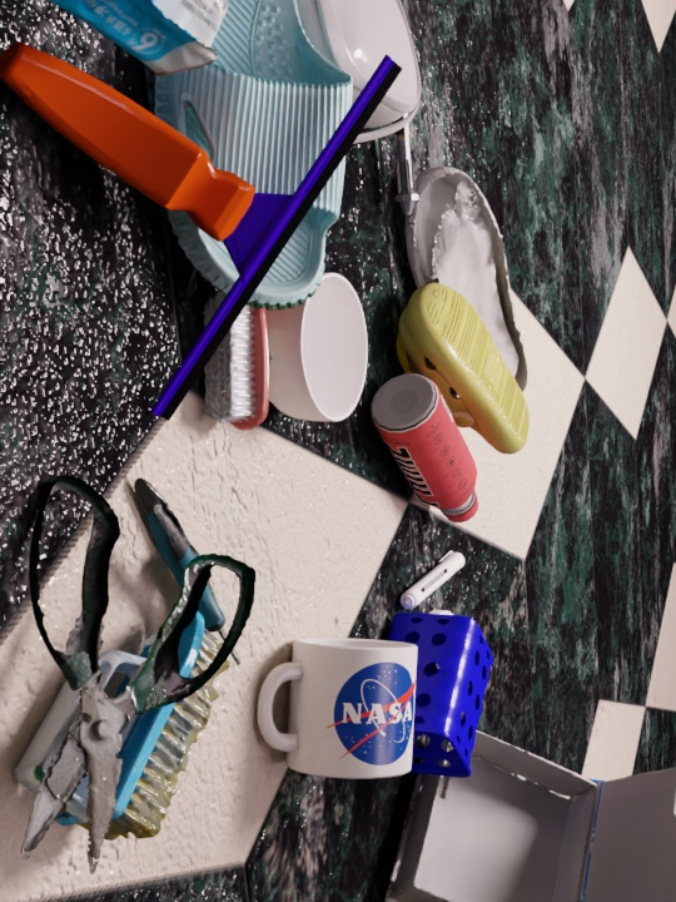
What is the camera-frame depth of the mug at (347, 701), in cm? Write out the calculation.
Edge pixels: (256, 707), (415, 707)
Real size parallel to the image plane ≈ 11.5 cm
Apparent size = 415 - 256 = 159 px
Focal length ≈ 1150 px
Depth = focal length · real size / apparent size = 1150 · 11.5 / 159 = 83.2 cm
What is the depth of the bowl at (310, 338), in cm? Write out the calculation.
Edge pixels: (325, 273), (325, 422)
Real size parallel to the image plane ≈ 10.5 cm
Apparent size = 422 - 273 = 149 px
Depth = focal length · real size / apparent size = 1150 · 10.5 / 149 = 81.0 cm
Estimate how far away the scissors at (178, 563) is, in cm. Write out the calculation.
Edge pixels: (135, 480), (226, 633)
Real size parallel to the image plane ≈ 10.8 cm
Apparent size = √((226 - 135)² + (633 - 480)²) = 178 px
Depth = focal length · real size / apparent size = 1150 · 10.8 / 178 = 69.8 cm
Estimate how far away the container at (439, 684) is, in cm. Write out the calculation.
Edge pixels: (440, 613), (440, 775)
Real size parallel to the image plane ≈ 14.0 cm
Apparent size = 775 - 613 = 162 px
Depth = focal length · real size / apparent size = 1150 · 14.0 / 162 = 99.4 cm
